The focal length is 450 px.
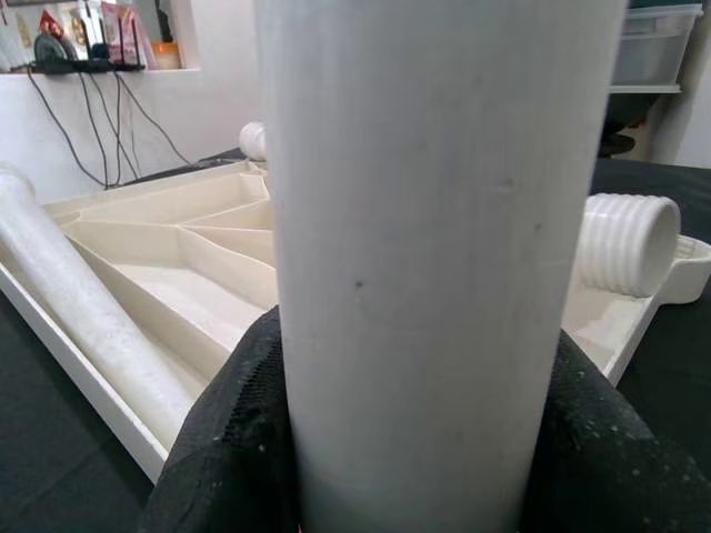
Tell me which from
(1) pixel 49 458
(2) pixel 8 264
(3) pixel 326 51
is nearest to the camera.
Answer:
(3) pixel 326 51

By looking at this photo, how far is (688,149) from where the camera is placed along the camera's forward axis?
2.682 feet

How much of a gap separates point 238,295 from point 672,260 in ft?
0.914

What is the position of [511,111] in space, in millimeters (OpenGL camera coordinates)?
(17, 17, -50)

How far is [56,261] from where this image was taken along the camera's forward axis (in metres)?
0.260

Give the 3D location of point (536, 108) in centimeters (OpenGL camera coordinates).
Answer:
(2.0, 1.7, -5.1)

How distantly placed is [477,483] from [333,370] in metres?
0.023

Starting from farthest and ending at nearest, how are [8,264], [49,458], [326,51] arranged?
[8,264] > [49,458] > [326,51]

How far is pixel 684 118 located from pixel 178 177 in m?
0.902

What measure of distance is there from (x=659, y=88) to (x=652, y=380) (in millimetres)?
872

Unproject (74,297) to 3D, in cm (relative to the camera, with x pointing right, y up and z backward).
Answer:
(-15.3, -1.8, -24.4)

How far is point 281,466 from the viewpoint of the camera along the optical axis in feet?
0.198

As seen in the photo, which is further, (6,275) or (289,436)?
(6,275)

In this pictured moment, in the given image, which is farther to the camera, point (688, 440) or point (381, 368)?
point (688, 440)

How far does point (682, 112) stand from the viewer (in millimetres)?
862

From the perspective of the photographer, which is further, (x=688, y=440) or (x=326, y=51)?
(x=688, y=440)

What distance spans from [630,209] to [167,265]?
32.6 centimetres

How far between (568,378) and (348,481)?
0.034 meters

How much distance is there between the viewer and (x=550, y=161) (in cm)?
5.3

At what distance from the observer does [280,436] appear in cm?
6.1

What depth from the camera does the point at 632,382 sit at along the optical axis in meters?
0.243

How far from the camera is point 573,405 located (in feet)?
0.200

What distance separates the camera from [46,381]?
23.6 cm
